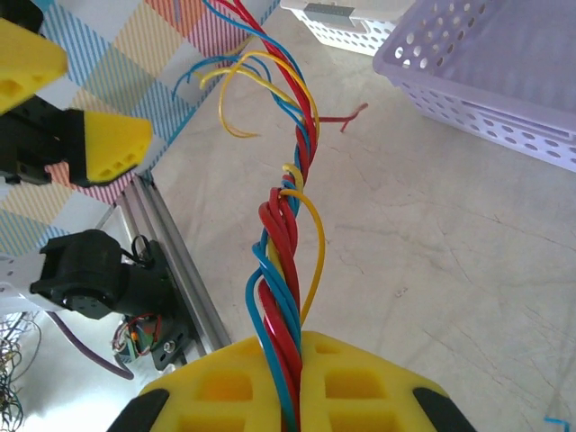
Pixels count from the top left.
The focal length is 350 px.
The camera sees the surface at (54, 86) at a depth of 56.3 centimetres.
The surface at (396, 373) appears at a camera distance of 6.9 centimetres.
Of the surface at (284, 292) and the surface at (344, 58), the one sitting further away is the surface at (344, 58).
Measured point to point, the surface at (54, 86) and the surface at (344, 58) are 46.0 centimetres apart.
